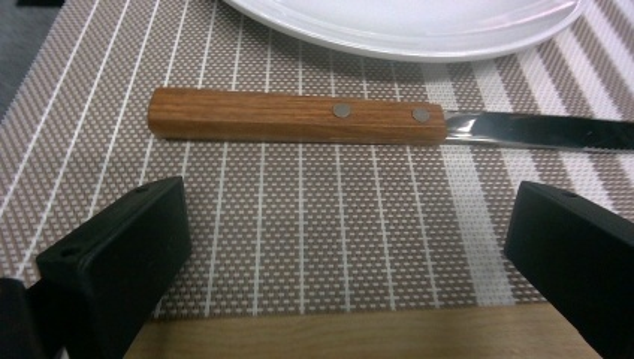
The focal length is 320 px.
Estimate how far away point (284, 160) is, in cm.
11.1
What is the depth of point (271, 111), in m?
0.11
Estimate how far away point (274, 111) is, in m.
0.11
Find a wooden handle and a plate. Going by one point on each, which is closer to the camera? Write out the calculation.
Wooden handle: at (192, 114), depth ≈ 10.4 cm
Plate: at (404, 30), depth ≈ 14.2 cm
Depths: 10.4 < 14.2
Closer to the camera: wooden handle
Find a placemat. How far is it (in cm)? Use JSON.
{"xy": [340, 228], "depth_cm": 10.1}
